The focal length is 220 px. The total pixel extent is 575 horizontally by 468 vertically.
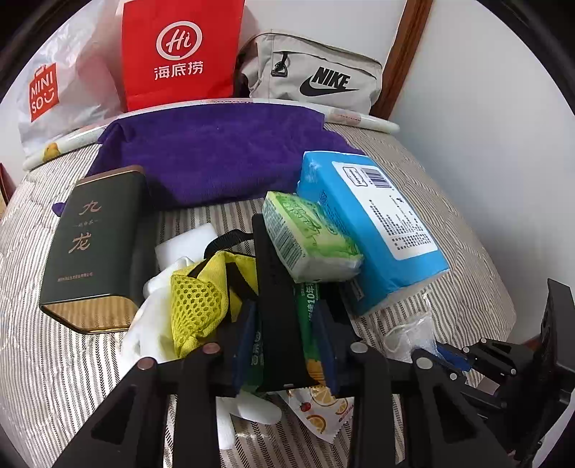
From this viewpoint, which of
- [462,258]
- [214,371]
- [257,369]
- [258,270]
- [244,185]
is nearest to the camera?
[214,371]

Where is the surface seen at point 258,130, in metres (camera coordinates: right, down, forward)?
(-0.040, -0.188, 0.312)

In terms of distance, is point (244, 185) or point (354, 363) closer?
point (354, 363)

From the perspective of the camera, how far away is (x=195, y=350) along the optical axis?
72 mm

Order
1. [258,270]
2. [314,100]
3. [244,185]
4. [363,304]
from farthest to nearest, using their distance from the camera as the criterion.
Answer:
[314,100]
[244,185]
[363,304]
[258,270]

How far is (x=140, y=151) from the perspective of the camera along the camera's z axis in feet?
0.80

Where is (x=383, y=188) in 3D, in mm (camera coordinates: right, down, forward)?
(96, -59, 192)

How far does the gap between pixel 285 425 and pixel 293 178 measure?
228mm

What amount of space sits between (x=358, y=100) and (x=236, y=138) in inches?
12.77

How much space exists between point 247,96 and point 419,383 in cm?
55.6

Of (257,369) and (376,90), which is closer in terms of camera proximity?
(257,369)

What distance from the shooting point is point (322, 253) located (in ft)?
0.41

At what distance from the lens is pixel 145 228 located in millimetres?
143

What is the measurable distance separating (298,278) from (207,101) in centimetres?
35.5

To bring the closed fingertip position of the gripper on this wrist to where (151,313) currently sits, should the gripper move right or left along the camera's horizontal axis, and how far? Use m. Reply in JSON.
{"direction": "left", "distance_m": 0.069}

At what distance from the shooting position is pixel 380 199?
0.18 m

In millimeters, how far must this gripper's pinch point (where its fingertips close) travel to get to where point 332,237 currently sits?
53

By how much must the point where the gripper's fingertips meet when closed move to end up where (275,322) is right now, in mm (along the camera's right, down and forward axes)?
(-4, 2, -21)

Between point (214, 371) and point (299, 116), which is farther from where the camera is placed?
point (299, 116)

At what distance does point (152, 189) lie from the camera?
0.17 meters

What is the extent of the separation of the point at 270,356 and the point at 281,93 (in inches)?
17.80

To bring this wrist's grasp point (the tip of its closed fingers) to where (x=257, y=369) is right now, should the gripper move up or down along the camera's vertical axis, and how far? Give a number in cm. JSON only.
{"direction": "down", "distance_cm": 2.4}

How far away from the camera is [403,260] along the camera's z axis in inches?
5.65

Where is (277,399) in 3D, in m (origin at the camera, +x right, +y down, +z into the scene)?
(-0.004, 0.100, 0.124)

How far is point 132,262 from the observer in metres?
0.11

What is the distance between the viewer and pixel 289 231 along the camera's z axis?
128 millimetres

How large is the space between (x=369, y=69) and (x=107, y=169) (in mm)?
578
